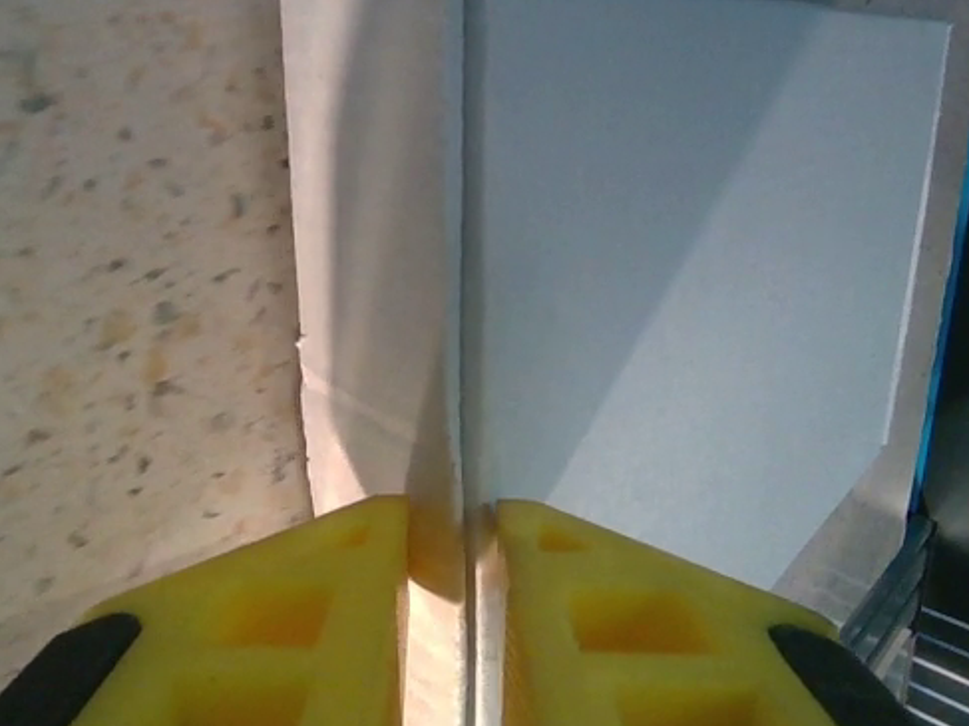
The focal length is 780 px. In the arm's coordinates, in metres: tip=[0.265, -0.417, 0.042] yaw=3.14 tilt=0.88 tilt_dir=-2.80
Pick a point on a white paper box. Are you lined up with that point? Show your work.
White paper box: pixel (701, 259)
Spot straight below the gripper: (452, 542)
Gap right in the image ≈ 0.049 m
Gap up in the image ≈ 0.028 m
Image right, in the arm's axes = (cos(yaw), sin(yaw)) = (cos(3.14), sin(3.14)) = (-1.000, 0.002)
Image up, in the arm's axes = (-sin(yaw), cos(yaw)) = (-0.002, -1.000)
Move = gap right × image right + gap up × image up = 0.049 × (-1.000, 0.002) + 0.028 × (-0.002, -1.000) = (-0.049, -0.028) m
Goal = tip + move = (0.265, -0.417) + (-0.049, -0.028) = (0.216, -0.445) m
Distance to move = √((-0.049)² + (-0.028)²) = 0.056 m
Lined up (within 0.02 m)? 0.056 ≥ 0.02, so no
